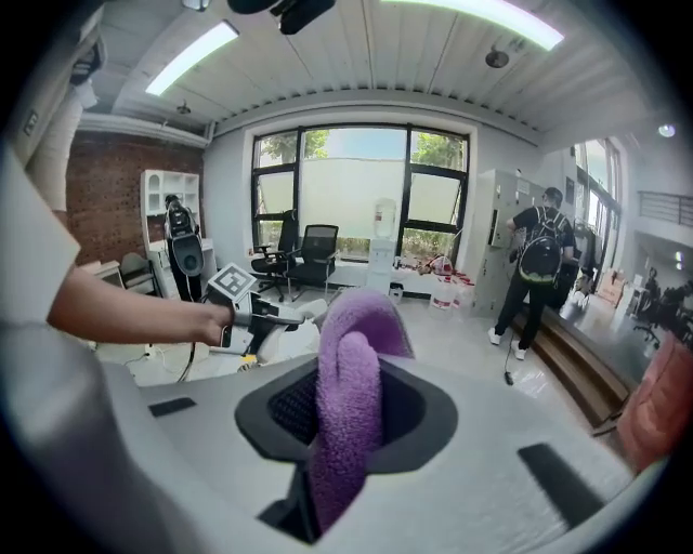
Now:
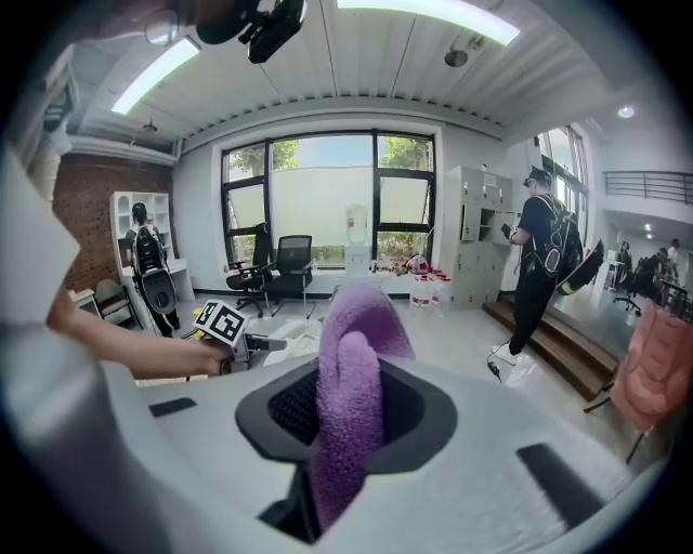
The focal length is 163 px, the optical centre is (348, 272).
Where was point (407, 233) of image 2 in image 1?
[434, 232]
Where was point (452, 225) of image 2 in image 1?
[480, 229]
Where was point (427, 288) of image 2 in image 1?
[449, 290]
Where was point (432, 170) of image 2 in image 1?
[465, 170]
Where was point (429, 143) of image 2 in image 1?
[463, 142]
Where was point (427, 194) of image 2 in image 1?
[457, 194]
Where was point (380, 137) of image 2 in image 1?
[414, 133]
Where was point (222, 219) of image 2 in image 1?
[250, 203]
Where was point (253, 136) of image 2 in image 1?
[286, 124]
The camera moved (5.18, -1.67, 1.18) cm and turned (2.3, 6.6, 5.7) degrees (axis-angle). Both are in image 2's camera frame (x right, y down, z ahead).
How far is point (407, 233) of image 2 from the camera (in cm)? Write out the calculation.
Same point in image 1: (434, 232)
Lens distortion: too large to triangulate
Depth: about 246.6 cm
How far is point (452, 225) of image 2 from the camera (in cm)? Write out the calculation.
Same point in image 1: (480, 229)
Lens distortion: too large to triangulate
Depth: about 185.0 cm
